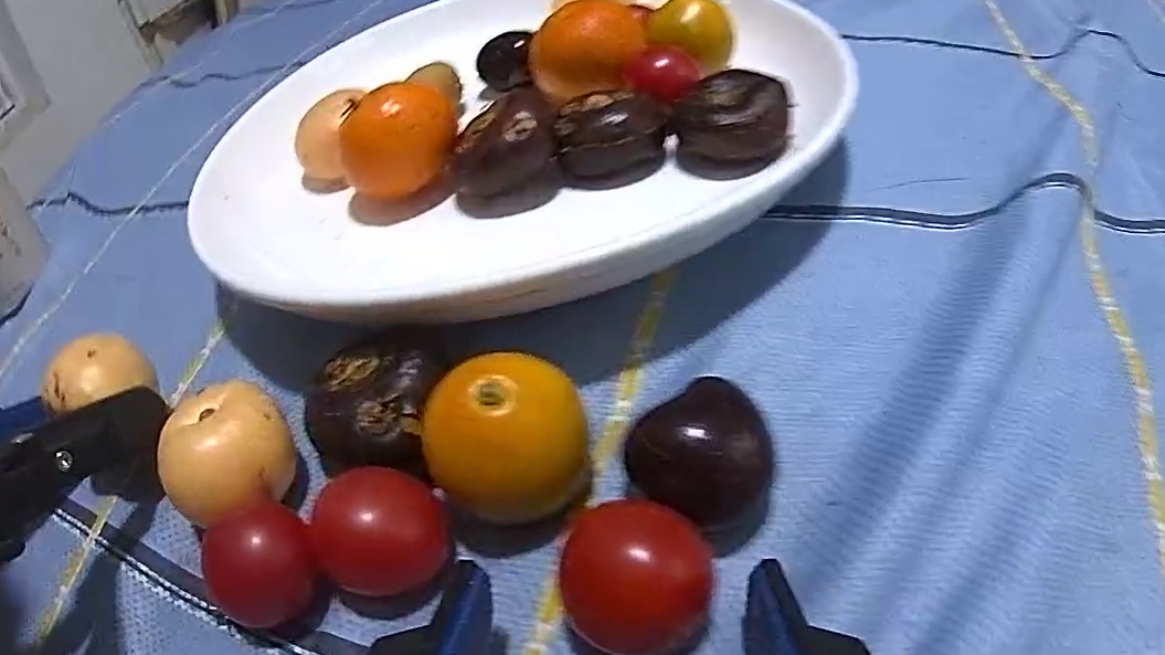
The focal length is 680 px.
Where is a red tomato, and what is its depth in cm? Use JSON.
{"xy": [635, 576], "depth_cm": 11.8}
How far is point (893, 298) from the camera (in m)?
0.181
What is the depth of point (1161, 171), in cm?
20.8
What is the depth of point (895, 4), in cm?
32.9
